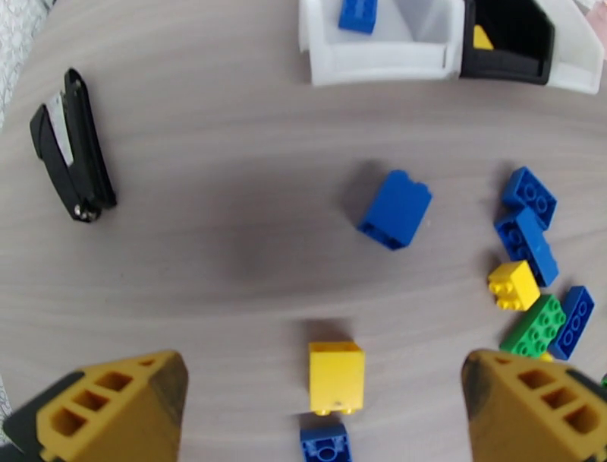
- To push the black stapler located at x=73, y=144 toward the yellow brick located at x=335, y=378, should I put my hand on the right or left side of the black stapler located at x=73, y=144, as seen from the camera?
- left
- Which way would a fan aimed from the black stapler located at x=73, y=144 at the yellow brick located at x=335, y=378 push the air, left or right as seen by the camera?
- right
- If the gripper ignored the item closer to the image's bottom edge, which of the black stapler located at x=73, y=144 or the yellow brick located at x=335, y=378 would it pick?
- the black stapler
